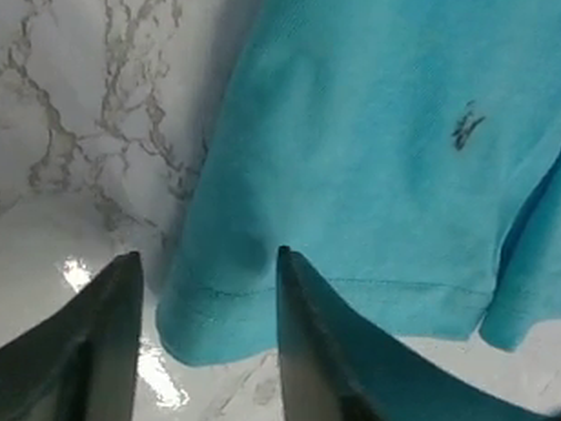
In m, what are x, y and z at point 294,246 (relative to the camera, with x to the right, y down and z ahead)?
(0.003, 0.008, 0.162)

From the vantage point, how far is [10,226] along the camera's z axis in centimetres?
14.0

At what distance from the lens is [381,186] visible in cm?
16.8

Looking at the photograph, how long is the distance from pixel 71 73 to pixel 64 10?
1.2 centimetres

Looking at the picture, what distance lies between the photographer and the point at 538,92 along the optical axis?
0.173 m

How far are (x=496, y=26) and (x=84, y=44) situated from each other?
3.41 inches

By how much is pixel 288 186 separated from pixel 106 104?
4.1 centimetres

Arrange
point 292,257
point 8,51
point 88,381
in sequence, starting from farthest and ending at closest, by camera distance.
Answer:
point 292,257 > point 8,51 > point 88,381

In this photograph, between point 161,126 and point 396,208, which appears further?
point 396,208

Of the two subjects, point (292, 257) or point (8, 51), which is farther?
point (292, 257)

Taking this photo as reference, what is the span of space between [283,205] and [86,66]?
0.165 ft

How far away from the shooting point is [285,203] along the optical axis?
151 mm

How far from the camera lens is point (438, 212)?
18.0 cm

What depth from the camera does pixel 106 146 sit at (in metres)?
0.138

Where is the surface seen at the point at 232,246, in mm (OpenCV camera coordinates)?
(-10, 8, 152)

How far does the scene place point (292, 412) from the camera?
0.419ft

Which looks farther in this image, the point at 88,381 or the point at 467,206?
the point at 467,206

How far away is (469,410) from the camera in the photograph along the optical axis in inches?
2.89

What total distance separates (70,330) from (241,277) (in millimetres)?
63

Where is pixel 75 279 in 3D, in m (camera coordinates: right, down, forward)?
(-0.046, 0.015, 0.156)

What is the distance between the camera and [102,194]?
5.71 inches

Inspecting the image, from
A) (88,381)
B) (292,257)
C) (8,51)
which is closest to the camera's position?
(88,381)

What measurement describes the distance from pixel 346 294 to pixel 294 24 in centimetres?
8.2
